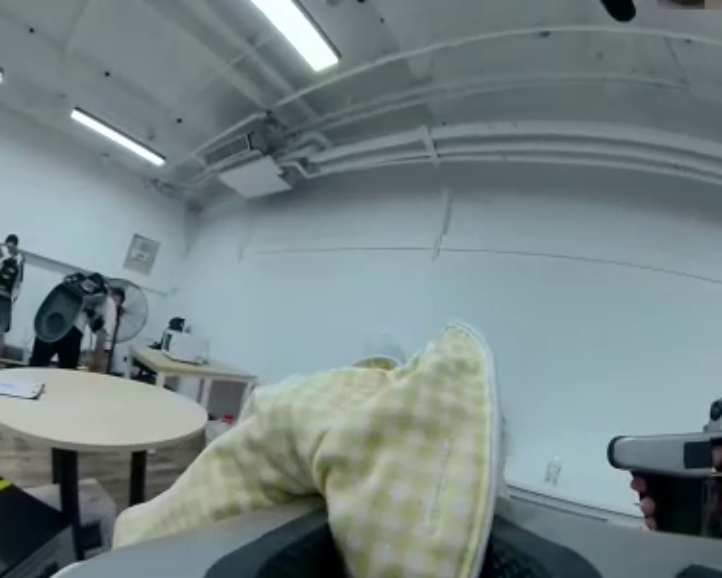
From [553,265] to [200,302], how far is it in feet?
16.436

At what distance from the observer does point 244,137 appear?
127.57 inches

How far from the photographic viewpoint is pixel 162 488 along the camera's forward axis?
1.686m

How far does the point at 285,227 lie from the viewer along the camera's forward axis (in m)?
4.043

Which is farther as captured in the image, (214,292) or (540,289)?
(214,292)

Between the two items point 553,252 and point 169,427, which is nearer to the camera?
point 169,427

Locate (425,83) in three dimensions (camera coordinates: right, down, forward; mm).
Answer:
(591, -2120, 2707)

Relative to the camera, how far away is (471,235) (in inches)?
98.61

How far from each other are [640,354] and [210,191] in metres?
6.597

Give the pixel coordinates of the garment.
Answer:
(377,457)

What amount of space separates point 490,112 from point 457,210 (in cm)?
121.8

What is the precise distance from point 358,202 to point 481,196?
1.423m

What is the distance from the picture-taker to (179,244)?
563.1 centimetres

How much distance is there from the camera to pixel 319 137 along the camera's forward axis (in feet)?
10.318

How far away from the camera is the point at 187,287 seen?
5213 millimetres

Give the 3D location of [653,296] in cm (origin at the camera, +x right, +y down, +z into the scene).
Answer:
(209.5, -5.3, 151.2)

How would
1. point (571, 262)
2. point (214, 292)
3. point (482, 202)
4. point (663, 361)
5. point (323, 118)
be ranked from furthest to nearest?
point (214, 292) → point (323, 118) → point (482, 202) → point (571, 262) → point (663, 361)

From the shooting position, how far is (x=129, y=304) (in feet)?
12.724
